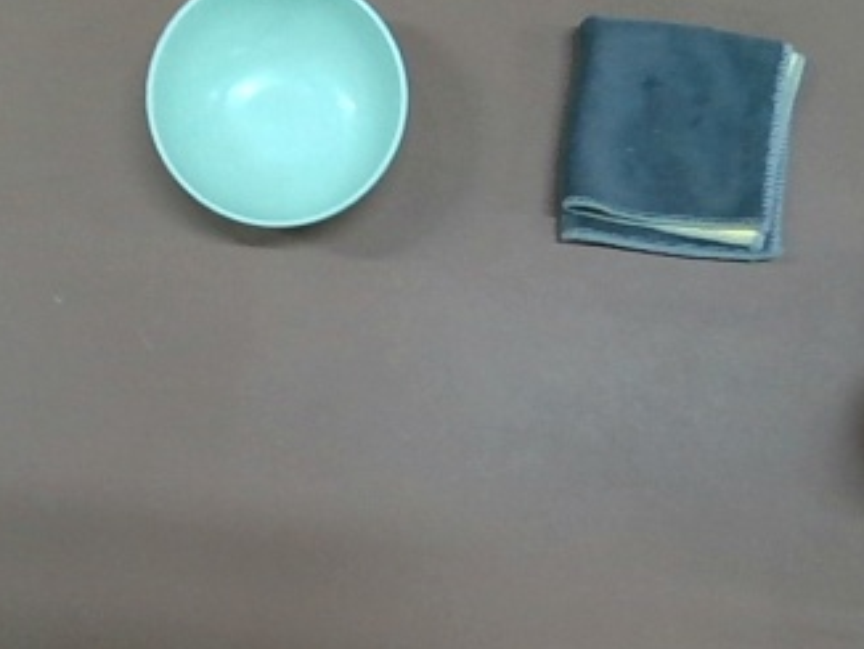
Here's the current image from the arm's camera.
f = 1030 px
Q: If the two vertical halves of the frame changed places, would the green bowl at (279, 70) be found to the right of the centre line?
A: yes
Q: If you swept your gaze across the photo from one side edge to the other, which edge, left or right, should you start from to reach the grey cloth at (674, 162) as late as possible?
A: left
Q: If this image were displayed mirrored, would the grey cloth at (674, 162) show up on the right or left half?
A: left
Q: Say the green bowl at (279, 70) is blown leftward. Does it drift toward the middle or the edge of the image?
A: the edge
